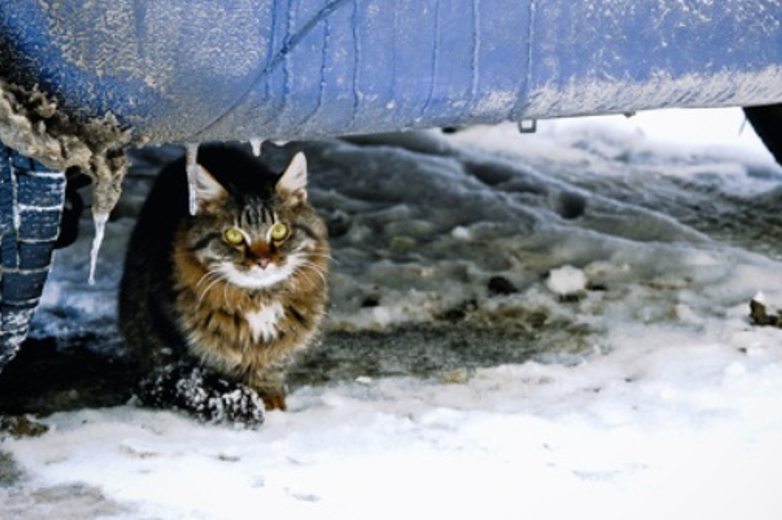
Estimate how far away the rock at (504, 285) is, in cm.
390.2
